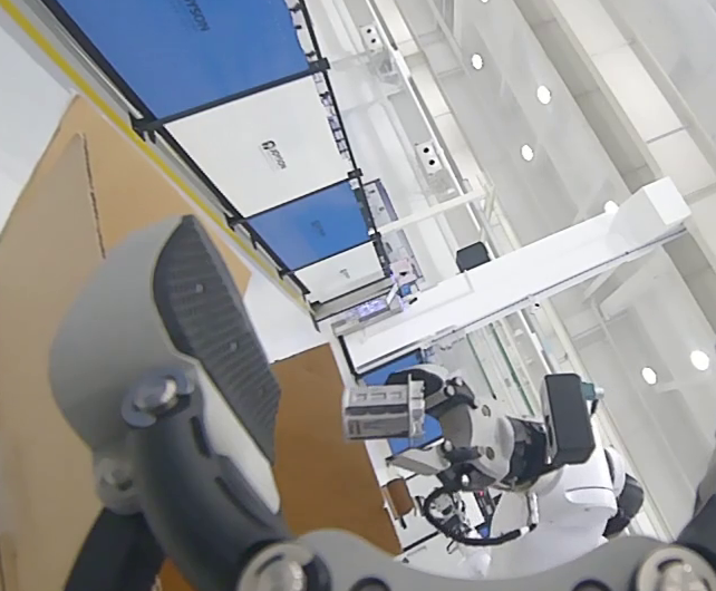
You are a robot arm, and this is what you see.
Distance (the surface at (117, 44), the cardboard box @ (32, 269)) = 299 centimetres
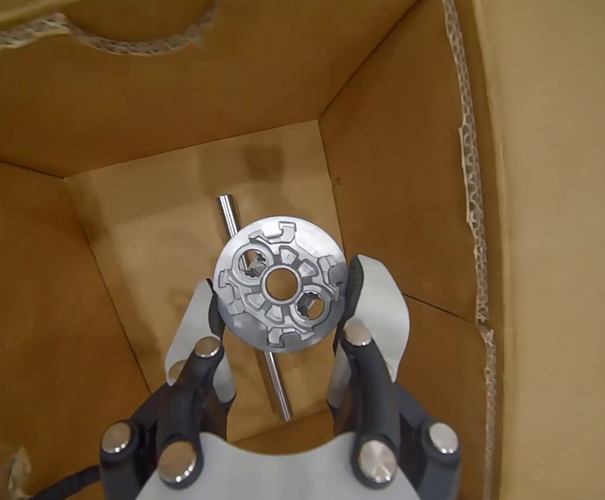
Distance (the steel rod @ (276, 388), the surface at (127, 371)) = 14 centimetres
